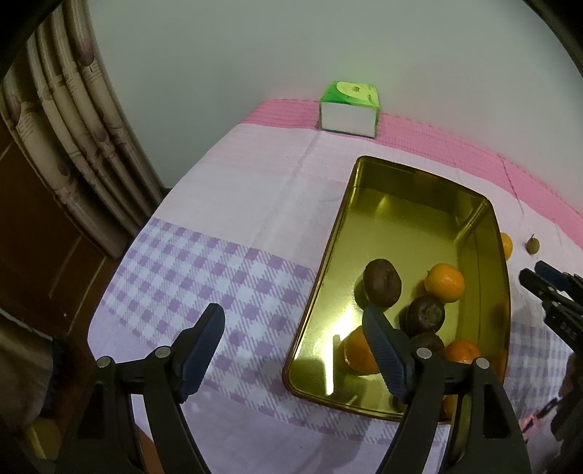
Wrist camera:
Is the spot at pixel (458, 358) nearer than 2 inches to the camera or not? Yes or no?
No.
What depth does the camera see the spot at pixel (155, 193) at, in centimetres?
About 92.1 centimetres.
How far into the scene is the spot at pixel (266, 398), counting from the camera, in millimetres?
About 149 millimetres.
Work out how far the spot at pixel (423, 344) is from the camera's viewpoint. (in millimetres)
About 132 millimetres.
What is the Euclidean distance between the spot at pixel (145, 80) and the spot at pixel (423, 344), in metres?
About 0.889 metres.
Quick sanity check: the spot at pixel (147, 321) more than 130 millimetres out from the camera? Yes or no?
Yes.
